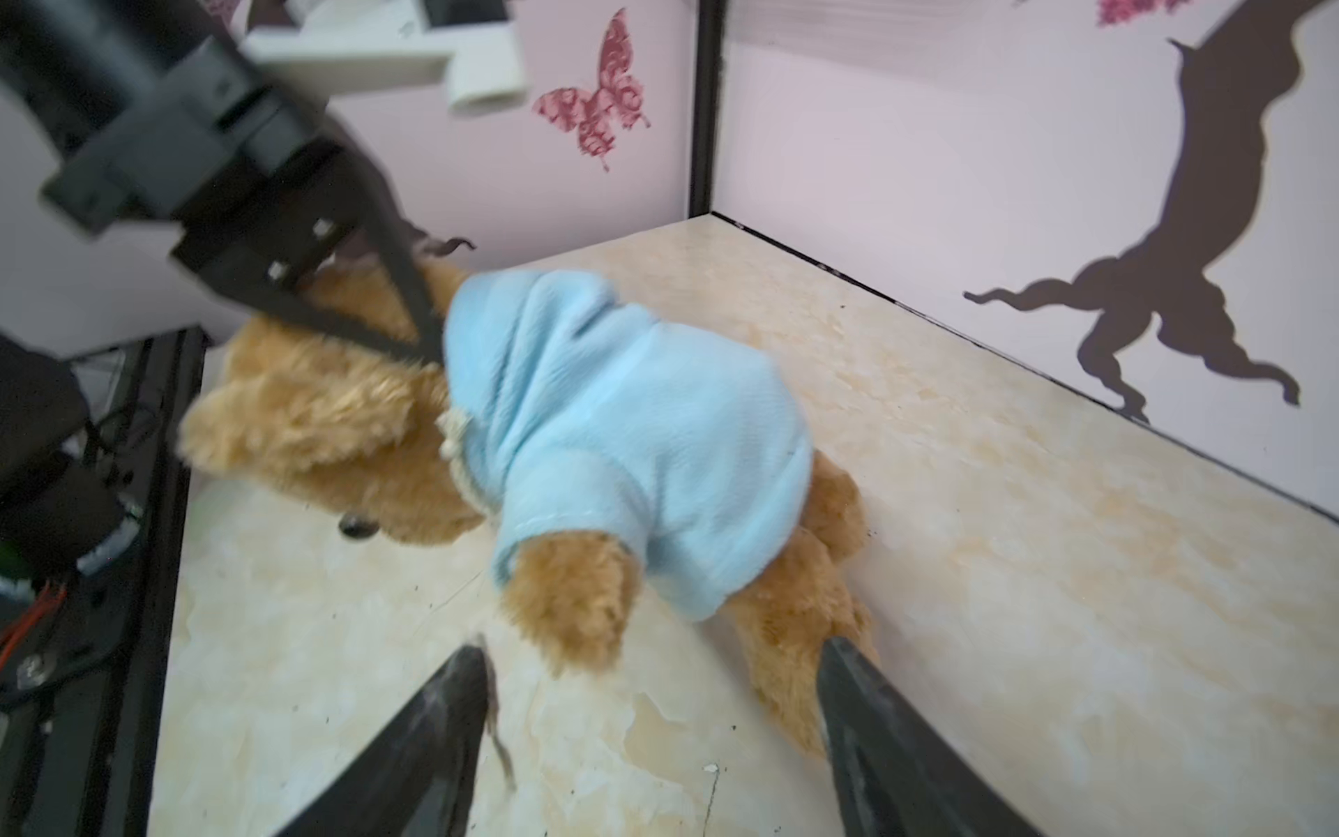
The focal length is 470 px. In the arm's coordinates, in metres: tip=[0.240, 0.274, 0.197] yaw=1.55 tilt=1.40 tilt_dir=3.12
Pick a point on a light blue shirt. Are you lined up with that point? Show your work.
Light blue shirt: pixel (616, 434)
Where the gripper would land if it went straight down: below the image
Gap right in the image ~ -0.011 m
Gap up in the image ~ 0.081 m
Image right, in the arm's axes = (cos(yaw), sin(yaw)) = (cos(1.55), sin(1.55)) = (0.021, 1.000)
Image up, in the arm's axes = (-sin(yaw), cos(yaw)) = (-1.000, 0.021)
Move = gap right * image right + gap up * image up = -0.011 * (0.021, 1.000) + 0.081 * (-1.000, 0.021) = (-0.081, -0.009) m
Target = tip + move = (0.240, 0.274) + (-0.081, -0.009) = (0.159, 0.265) m
Distance to move = sqrt((-0.081)**2 + (-0.009)**2) = 0.081 m
Lined up (within 0.02 m)? 0.081 >= 0.02, so no
